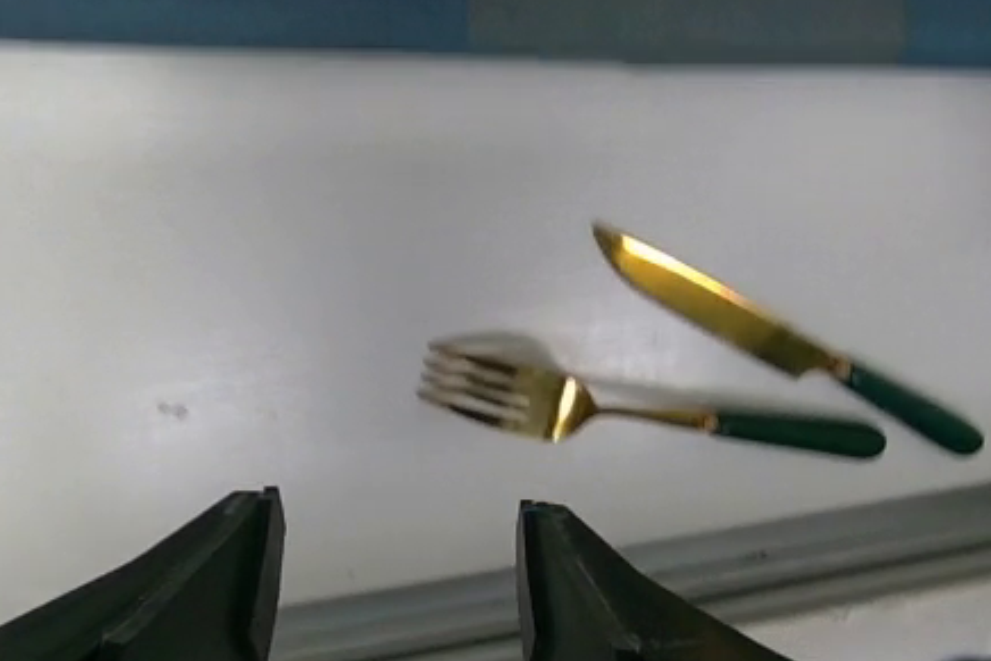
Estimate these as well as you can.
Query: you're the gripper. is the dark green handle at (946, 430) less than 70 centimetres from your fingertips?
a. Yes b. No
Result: a.
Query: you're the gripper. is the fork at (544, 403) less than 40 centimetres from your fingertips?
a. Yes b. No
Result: a.
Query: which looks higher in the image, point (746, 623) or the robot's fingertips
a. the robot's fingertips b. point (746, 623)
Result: a.
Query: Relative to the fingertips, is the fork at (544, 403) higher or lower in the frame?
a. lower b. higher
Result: b.
